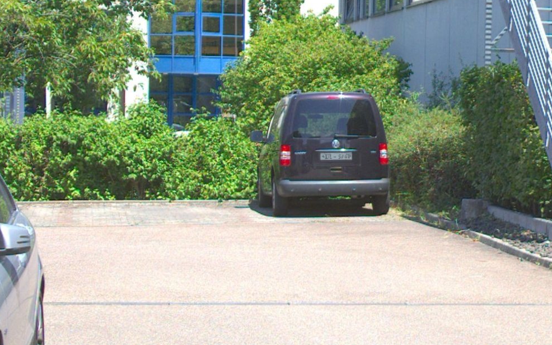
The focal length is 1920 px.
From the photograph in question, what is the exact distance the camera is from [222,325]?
572 inches

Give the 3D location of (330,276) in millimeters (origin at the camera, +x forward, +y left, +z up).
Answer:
(19296, -549, -1038)

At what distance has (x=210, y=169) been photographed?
3234 centimetres

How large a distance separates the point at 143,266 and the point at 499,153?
263 inches

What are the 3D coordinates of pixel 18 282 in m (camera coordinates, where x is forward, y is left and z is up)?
(8.56, 1.14, -0.48)

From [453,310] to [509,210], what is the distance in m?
9.91

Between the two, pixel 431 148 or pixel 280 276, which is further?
pixel 431 148

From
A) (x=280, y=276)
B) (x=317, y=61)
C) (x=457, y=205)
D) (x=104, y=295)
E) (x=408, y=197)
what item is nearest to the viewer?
(x=104, y=295)

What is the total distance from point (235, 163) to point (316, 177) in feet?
14.9

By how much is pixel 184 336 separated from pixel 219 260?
7744 millimetres

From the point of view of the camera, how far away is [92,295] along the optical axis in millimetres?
16848

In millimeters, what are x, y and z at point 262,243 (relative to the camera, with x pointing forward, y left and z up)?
(23892, 171, -880)

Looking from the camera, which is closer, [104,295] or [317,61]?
[104,295]

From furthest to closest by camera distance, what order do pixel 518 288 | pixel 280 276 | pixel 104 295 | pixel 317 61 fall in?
pixel 317 61 > pixel 280 276 > pixel 518 288 > pixel 104 295

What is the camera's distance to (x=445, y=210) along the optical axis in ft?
90.4

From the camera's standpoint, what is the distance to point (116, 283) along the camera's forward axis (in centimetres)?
1835

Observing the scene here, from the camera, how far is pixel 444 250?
22.6m

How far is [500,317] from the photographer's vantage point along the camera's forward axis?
15247mm

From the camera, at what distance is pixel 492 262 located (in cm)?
2104

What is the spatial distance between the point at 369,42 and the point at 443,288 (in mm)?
28299

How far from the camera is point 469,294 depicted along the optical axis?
56.7ft

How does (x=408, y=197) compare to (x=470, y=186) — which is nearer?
(x=470, y=186)

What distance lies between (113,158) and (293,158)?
4850 mm
